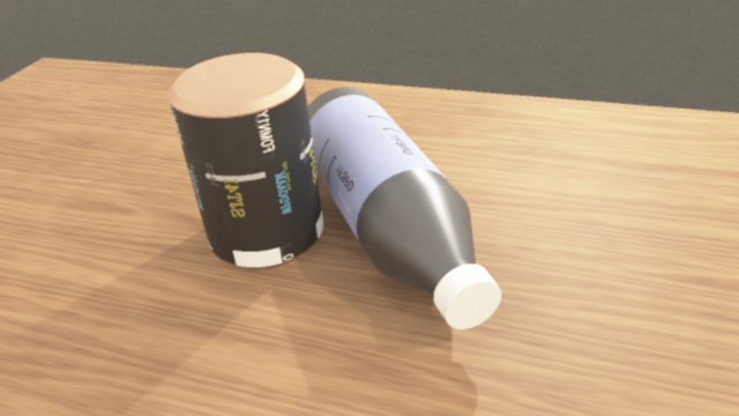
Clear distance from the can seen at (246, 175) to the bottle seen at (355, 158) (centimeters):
0.5
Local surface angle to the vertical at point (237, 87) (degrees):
90
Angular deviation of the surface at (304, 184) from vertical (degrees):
0
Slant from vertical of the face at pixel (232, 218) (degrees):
0
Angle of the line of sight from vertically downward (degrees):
54
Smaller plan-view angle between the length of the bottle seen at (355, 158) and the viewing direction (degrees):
19
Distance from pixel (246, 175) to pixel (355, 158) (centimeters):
6.7
